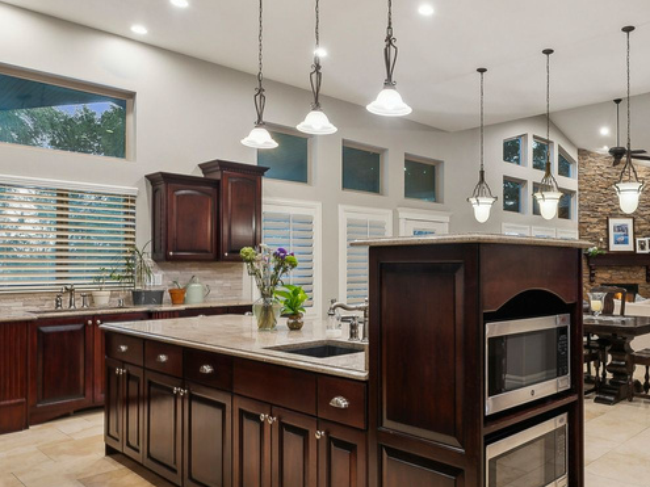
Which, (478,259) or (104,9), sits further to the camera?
(104,9)

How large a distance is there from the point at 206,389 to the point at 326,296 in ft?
16.2

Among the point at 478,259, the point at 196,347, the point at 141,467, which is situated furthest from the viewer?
the point at 141,467

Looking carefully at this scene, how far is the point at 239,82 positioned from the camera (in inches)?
295

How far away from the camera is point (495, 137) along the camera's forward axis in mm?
10284

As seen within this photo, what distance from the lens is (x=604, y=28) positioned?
17.5 feet

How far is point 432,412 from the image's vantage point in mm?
1830

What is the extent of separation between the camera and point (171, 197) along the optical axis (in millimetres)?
6453

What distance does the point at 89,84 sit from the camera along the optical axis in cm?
658

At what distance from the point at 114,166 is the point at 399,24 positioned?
3232 mm

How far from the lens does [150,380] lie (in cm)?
357

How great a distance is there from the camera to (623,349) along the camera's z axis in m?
4.81

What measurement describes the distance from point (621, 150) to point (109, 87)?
19.4 feet

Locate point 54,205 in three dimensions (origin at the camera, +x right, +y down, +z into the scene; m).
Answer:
(-2.44, -0.34, 6.26)

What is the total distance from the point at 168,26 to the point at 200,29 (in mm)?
289

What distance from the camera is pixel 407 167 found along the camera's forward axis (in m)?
9.20

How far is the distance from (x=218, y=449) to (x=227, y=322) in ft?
4.16

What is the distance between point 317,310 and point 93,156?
3.12 meters

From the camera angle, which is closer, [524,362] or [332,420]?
[524,362]

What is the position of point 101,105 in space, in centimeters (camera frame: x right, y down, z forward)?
(-217, -140, 671)

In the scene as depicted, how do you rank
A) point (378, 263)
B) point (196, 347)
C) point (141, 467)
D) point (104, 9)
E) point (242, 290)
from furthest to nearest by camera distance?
point (242, 290)
point (104, 9)
point (141, 467)
point (196, 347)
point (378, 263)

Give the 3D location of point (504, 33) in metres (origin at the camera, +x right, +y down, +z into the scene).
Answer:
(1.88, -2.16, 5.71)

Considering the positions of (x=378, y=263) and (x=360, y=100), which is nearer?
(x=378, y=263)
